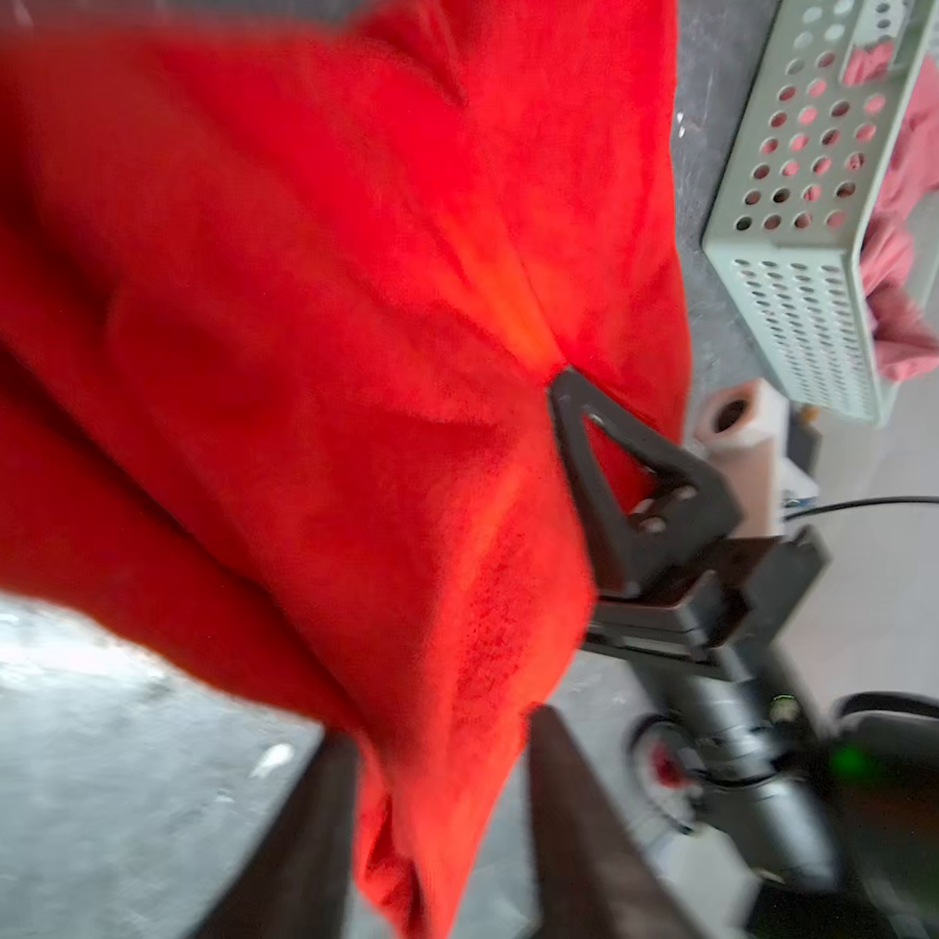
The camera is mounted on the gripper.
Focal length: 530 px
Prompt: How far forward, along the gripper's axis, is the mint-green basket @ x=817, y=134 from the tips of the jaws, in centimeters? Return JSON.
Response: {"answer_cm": 26.6}

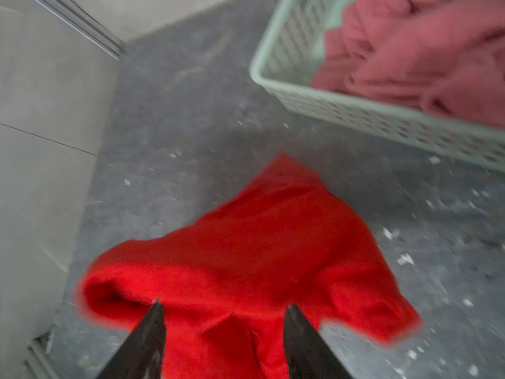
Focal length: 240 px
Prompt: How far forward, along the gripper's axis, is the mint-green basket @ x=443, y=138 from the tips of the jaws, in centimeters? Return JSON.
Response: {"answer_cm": 11.6}

